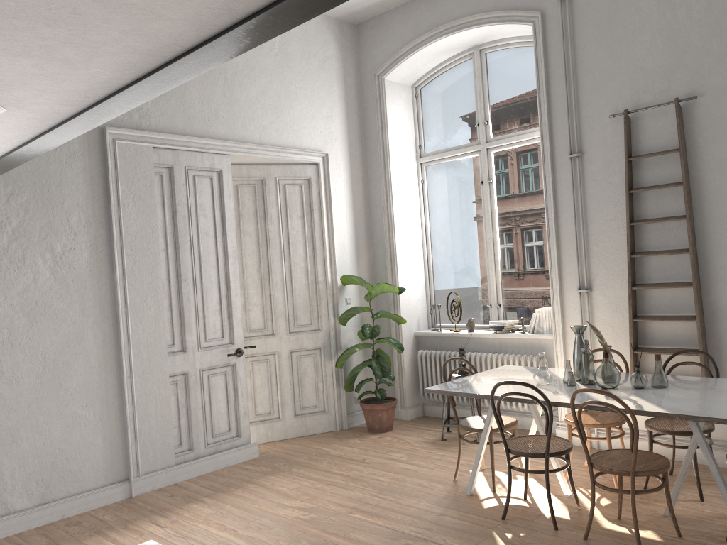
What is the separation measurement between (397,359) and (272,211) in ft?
6.89

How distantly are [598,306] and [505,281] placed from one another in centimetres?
131

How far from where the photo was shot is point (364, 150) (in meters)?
7.10

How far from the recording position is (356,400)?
6.82 meters

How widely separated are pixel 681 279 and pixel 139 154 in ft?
14.5

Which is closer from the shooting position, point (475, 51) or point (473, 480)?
point (473, 480)

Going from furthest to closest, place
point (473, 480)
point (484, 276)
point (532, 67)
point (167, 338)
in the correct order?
point (484, 276), point (532, 67), point (167, 338), point (473, 480)

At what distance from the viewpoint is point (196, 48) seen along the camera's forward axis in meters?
2.17

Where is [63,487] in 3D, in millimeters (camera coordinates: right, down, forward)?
(-2207, 1545, 4632)

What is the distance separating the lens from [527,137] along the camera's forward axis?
6.21m

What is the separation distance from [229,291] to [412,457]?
2212 millimetres

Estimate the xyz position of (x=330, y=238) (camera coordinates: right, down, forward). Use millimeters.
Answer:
(-348, -420, 6638)

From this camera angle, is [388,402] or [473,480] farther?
[388,402]

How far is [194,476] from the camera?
211 inches

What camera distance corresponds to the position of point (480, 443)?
440 cm

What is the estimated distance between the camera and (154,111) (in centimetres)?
528

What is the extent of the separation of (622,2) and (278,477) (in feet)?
15.6

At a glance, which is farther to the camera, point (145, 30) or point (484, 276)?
point (484, 276)

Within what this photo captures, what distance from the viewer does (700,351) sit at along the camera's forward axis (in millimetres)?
4512

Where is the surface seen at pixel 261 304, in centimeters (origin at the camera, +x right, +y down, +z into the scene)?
(-103, 27, 636)

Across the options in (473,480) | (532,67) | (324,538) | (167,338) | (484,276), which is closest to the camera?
(324,538)

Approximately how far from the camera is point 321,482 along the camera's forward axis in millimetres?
5013

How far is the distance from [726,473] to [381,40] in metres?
5.21
